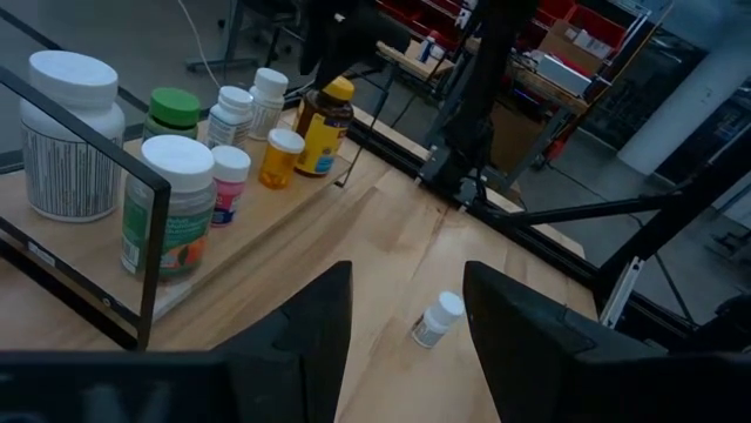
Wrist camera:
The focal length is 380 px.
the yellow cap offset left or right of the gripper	left 5.9 cm
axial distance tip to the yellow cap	41.3 cm
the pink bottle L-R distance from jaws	left 15.4 cm
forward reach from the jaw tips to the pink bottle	26.8 cm
